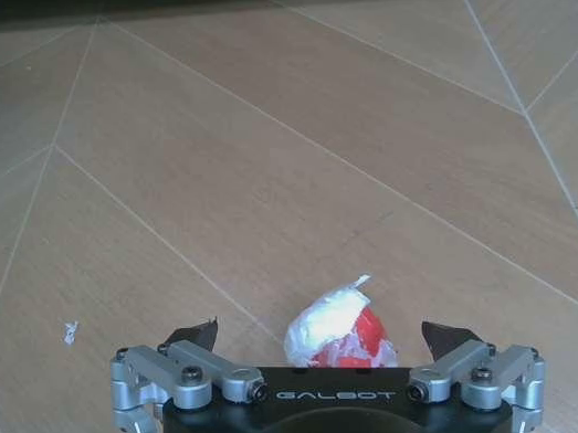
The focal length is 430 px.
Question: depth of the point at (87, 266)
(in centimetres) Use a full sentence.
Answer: Along the camera's viewing axis, the point at (87, 266) is 29.9 centimetres out.

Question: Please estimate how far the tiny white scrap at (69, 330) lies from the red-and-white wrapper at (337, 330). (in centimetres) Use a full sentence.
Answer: distance from the tiny white scrap at (69, 330) to the red-and-white wrapper at (337, 330) is roughly 17.5 centimetres

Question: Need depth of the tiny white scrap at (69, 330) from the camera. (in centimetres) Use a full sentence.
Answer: In camera coordinates, the tiny white scrap at (69, 330) has a depth of 27.2 centimetres.

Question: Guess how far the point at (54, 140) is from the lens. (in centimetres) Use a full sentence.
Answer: Seen from the camera, the point at (54, 140) lies at a depth of 37.5 centimetres.

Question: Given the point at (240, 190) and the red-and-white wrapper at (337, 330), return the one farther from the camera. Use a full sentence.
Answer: Between the point at (240, 190) and the red-and-white wrapper at (337, 330), the greater distance from the camera belongs to the point at (240, 190).

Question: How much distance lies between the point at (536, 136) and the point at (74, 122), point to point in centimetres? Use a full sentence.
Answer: The actual distance between the point at (536, 136) and the point at (74, 122) is close to 39.6 centimetres.

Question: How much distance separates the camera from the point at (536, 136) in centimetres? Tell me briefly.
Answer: The point at (536, 136) sits 35.3 centimetres from the camera.

